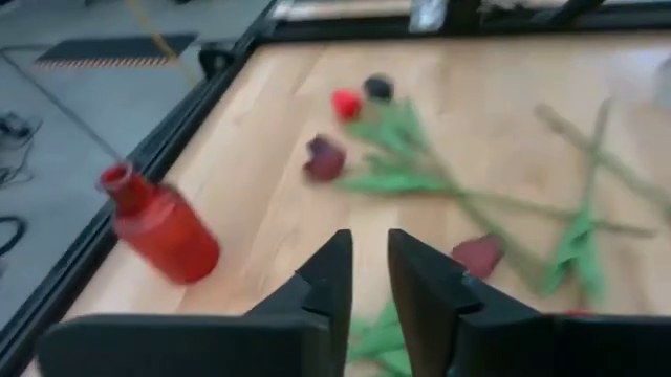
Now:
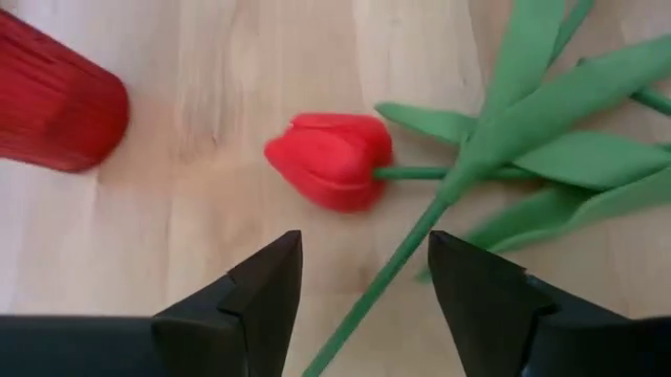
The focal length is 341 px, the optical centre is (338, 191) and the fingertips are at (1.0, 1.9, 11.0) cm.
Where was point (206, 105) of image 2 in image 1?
[257, 273]
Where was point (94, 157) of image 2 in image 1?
[190, 283]
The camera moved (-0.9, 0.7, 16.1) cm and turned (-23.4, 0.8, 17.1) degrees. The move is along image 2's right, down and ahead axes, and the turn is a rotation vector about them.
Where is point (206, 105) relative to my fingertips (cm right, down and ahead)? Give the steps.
Same point in image 1: (257, 273)
Lens distortion: small
Corrected for the turn = (257, 273) rotated by (23.4, -0.8, -17.1) degrees = (261, 154)
Disparity in x = 261 - 206 = 55 px
Pixels from centre = 261 - 338 = -77 px
Depth = (focal length · move right - pixels from centre · move ahead) / disparity = (341 · (-0.9) - (-77) · 16.1) / 55 = (-306.9 - (-1239.7)) / 55 = 932.8 / 55 = 17.0 cm
Right of the camera = (x - centre x) · depth / focal length = (206 - 338) · 17.0 / 341 = -6.6 cm
Down from the camera = (y - centre y) · depth / focal length = (105 - 191) · 17.0 / 341 = -4.3 cm
Offset = (right, down, depth) - fingertips = (-6.6, -4.3, 17.0) - (1.0, 1.9, 11.0) = (-7.6, -6.2, 6.0) cm
Would the fingertips close on that exact spot? no
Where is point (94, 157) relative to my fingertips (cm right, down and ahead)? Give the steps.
Same point in image 1: (190, 283)
Lens distortion: small
Corrected for the turn = (190, 283) rotated by (23.4, -0.8, -17.1) degrees = (204, 182)
Disparity in x = 204 - 94 = 110 px
Pixels from centre = 204 - 338 = -134 px
Depth = (focal length · move right - pixels from centre · move ahead) / disparity = (341 · (-0.9) - (-134) · 16.1) / 110 = (-306.9 - (-2157.4)) / 110 = 1850.5 / 110 = 16.8 cm
Right of the camera ≈ -12.2 cm
Down from the camera ≈ -1.7 cm
Offset = (right, down, depth) - fingertips = (-12.2, -1.7, 16.8) - (1.0, 1.9, 11.0) = (-13.2, -3.6, 5.8) cm
Would the fingertips close on that exact spot? no
